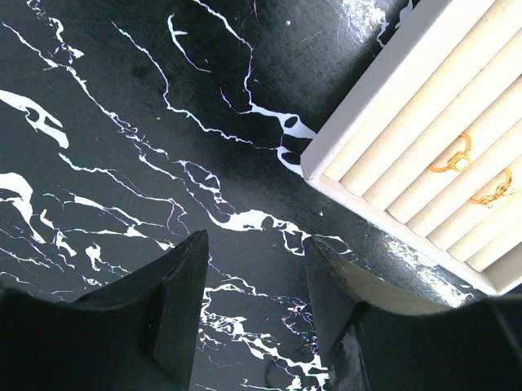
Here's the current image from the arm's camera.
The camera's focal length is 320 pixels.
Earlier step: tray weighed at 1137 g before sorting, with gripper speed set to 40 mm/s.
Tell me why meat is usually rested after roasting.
So its juices redistribute

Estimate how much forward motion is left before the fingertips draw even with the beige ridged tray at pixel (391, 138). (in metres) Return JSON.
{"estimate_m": 0.034}

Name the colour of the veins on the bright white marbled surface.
The surface is black; its veins are white.

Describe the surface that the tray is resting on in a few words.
Black marble-look surface with white veins

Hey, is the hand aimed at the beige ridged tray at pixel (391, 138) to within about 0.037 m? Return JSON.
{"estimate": false}

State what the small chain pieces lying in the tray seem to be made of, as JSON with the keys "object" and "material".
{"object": "small chain pieces", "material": "gold-coloured metal"}

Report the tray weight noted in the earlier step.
1137 g

